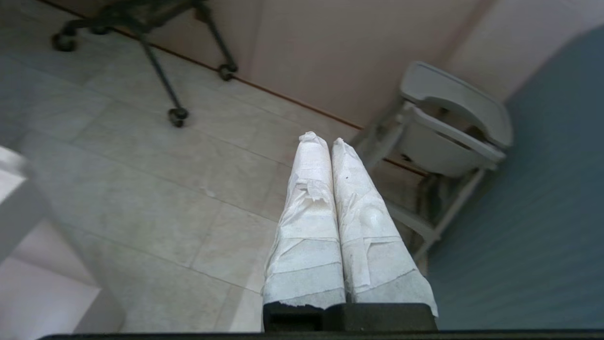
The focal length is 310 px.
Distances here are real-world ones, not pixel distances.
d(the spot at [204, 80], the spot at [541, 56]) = 1.63 m
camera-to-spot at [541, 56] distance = 1.24 m
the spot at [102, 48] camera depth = 1.71 m
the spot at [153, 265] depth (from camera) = 1.21 m
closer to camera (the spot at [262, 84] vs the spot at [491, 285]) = the spot at [491, 285]
